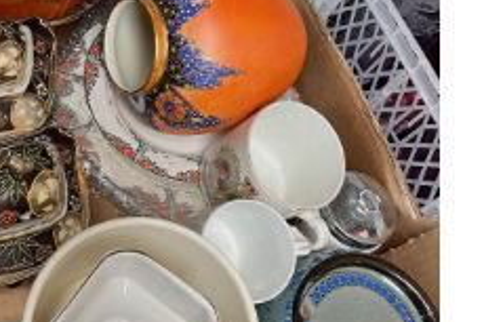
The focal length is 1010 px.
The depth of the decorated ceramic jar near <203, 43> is 84.8 centimetres.
